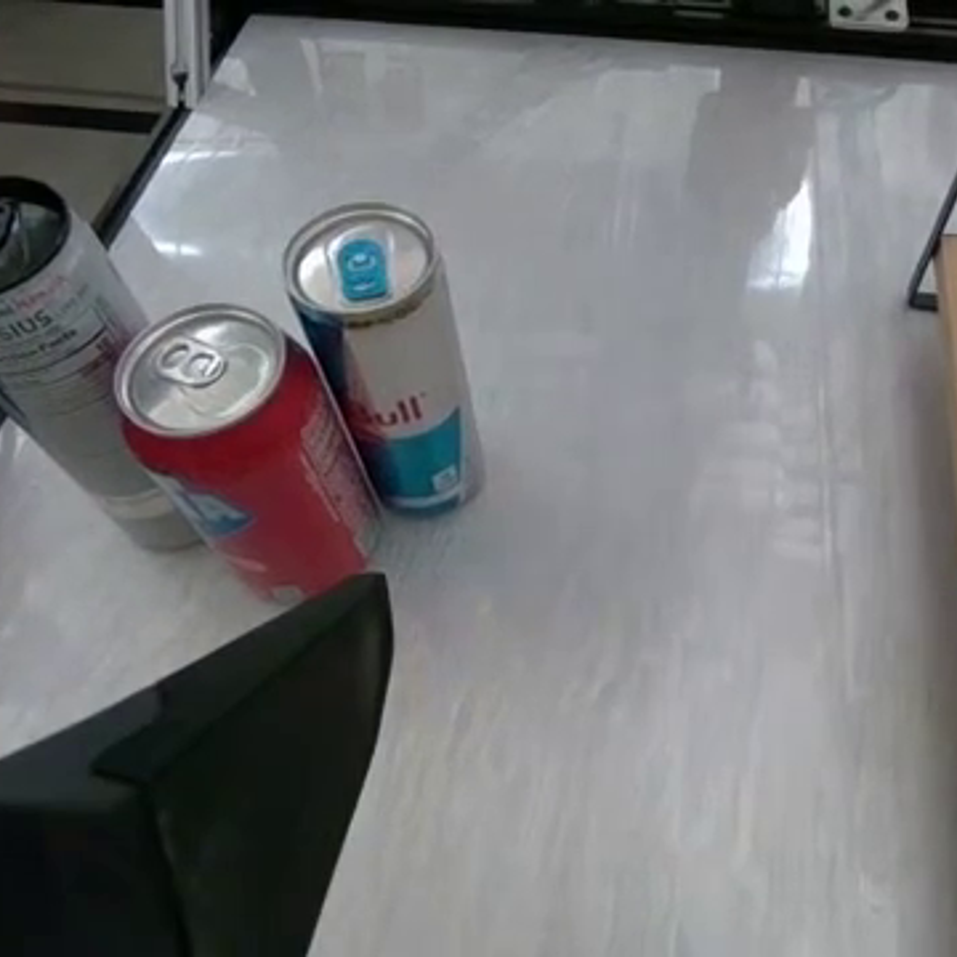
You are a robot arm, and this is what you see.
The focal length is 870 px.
Question: Scanning the photo from the right edge inward, does the silver lid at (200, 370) show up earlier than the slim silver-and-blue aluminium can at (365, 269)?
Answer: no

Question: If the slim silver-and-blue aluminium can at (365, 269) started tipping sideways toward the silver lid, which side of the slim silver-and-blue aluminium can at (365, 269), right or left as the camera sees it, would need a brace?
Answer: left

Question: If the screen darkens row by row starting at the bottom, which of the slim silver-and-blue aluminium can at (365, 269) or the red can at (235, 426) goes dark first?
Answer: the red can

